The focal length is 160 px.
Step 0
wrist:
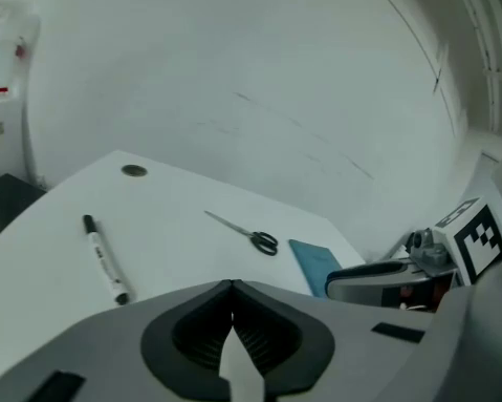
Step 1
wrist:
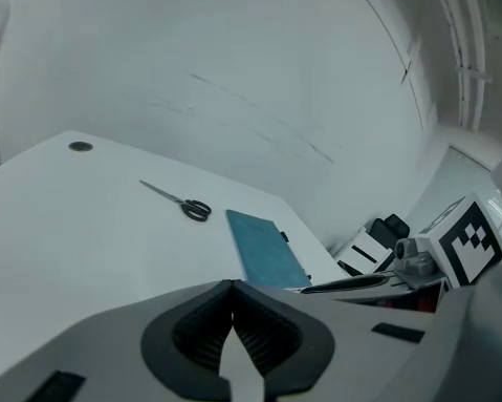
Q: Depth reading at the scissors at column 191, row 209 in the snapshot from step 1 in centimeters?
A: 31.0
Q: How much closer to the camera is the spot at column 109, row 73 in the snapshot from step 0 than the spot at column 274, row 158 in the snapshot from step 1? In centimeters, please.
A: 48.4
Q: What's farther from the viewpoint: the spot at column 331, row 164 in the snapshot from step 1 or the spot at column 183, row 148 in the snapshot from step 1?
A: spot at column 331, row 164 in the snapshot from step 1
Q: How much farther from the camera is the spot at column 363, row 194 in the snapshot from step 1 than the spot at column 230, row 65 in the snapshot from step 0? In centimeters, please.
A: 87.4
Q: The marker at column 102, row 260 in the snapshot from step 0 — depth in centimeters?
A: 13.2
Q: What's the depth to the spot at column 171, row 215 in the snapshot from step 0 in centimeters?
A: 27.7
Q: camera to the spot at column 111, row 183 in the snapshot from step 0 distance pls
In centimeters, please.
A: 26.0
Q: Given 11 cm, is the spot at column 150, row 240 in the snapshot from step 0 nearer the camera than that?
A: No
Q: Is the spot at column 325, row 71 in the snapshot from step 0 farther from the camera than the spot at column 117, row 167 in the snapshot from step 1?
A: Yes
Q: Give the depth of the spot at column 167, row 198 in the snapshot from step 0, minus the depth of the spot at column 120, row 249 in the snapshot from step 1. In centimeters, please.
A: 15.2
